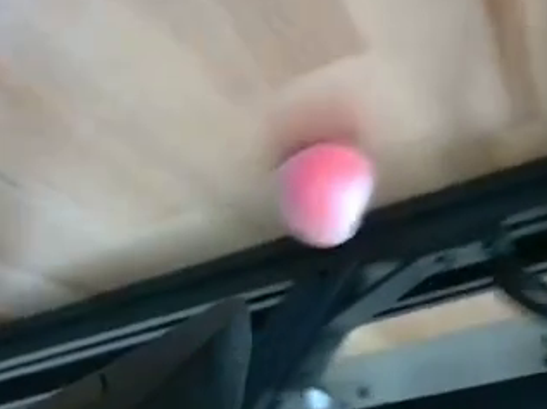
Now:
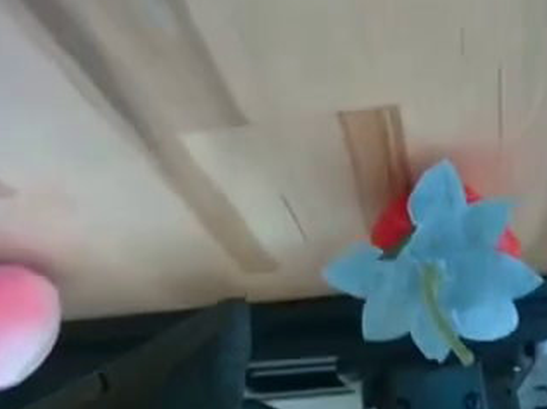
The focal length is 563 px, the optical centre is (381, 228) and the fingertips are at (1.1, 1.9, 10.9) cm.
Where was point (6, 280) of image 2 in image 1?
[334, 152]
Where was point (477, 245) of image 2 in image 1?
out of view
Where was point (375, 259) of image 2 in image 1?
out of view
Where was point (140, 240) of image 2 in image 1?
[440, 99]
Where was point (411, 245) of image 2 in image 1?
out of view
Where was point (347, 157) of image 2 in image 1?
out of view
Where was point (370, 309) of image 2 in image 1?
out of view
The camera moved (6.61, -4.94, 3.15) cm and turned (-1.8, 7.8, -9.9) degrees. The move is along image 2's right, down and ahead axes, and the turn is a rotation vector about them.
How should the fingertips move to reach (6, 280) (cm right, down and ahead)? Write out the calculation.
Match in image 1: (334, 152)
Lens distortion: small
Corrected for the turn = (334, 152) rotated by (1.8, -7.8, 9.9) degrees = (271, 118)
Disparity in x = 271 − 6 = 265 px
Pixels from centre = 271 − 381 = -110 px
Depth = (focal length × move right − pixels from centre × move ahead) ÷ disparity = (563 × 6.61 − (-110) × 3.15) ÷ 265 = (3721.43 − (-346.5)) ÷ 265 = 4067.93 ÷ 265 = 15.4 cm
Right of the camera = (x − centre x) × depth ÷ focal length = (6 − 381) × 15.4 ÷ 563 = -10.3 cm
Down from the camera = (y − centre y) × depth ÷ focal length = (280 − 228) × 15.4 ÷ 563 = 1.4 cm
Offset = (right, down, depth) − fingertips = (-10.3, 1.4, 15.4) − (1.1, 1.9, 10.9) = (-11.4, -0.5, 4.5) cm
Would the fingertips close on that exact spot? no
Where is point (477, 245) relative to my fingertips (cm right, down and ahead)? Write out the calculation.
Match in image 1: out of view, so can't triangulate
Depth by eye ≈ 11.7 cm
Right of the camera = (x − centre x) × depth ÷ focal length = (477 − 381) × 11.7 ÷ 563 = 2.0 cm
Down from the camera = (y − centre y) × depth ÷ focal length = (245 − 228) × 11.7 ÷ 563 = 0.4 cm
Offset = (right, down, depth) − fingertips = (2.0, 0.4, 11.7) − (1.1, 1.9, 10.9) = (0.9, -1.5, 0.8) cm
Would the fingertips close on that exact spot? maybe
